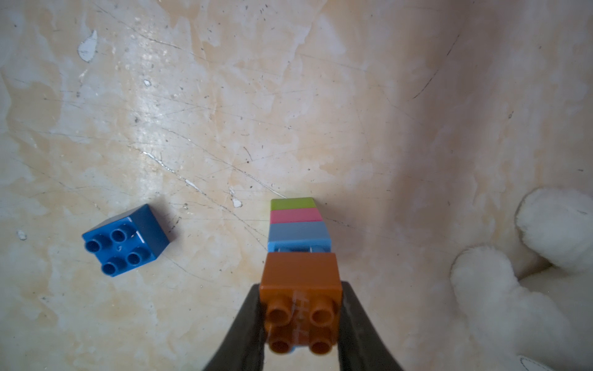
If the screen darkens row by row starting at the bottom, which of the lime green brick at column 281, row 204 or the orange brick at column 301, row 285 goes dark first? the orange brick
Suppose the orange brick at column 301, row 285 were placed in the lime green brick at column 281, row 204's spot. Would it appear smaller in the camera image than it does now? yes
